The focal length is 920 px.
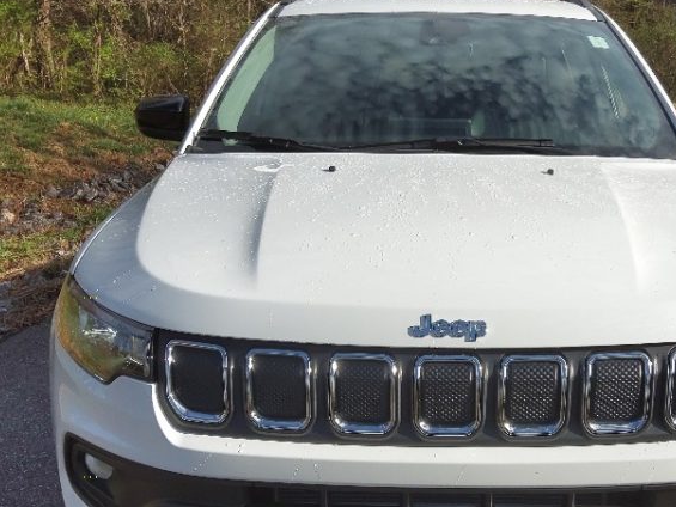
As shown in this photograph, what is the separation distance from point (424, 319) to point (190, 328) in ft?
1.65

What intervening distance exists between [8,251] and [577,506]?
5.43 metres

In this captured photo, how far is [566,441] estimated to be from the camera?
1881 mm

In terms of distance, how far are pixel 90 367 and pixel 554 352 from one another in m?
1.05

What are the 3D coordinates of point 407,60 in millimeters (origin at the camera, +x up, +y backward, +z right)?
(735, -3550, 268)

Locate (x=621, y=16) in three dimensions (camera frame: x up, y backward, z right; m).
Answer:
(5.29, -20.39, 6.33)

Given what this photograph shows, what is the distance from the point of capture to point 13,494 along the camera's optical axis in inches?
134

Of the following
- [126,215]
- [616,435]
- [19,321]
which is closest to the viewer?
[616,435]

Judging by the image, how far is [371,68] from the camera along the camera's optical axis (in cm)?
351

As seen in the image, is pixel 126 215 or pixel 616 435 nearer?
pixel 616 435

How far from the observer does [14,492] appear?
3.43 metres

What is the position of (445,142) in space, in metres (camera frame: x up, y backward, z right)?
(0.37, -3.09, 0.36)

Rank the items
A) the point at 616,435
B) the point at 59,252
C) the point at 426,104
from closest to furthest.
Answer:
the point at 616,435, the point at 426,104, the point at 59,252

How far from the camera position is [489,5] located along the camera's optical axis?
395 cm

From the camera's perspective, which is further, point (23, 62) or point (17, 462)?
point (23, 62)

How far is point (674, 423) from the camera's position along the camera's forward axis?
189 centimetres

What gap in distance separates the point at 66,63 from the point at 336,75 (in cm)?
1350

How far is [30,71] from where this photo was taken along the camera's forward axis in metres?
15.7

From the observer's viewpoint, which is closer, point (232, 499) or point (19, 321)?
point (232, 499)

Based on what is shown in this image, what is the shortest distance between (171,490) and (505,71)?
215cm

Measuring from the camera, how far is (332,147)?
3111 mm

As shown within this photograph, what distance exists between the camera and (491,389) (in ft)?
6.23

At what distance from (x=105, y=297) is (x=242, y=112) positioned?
4.61ft
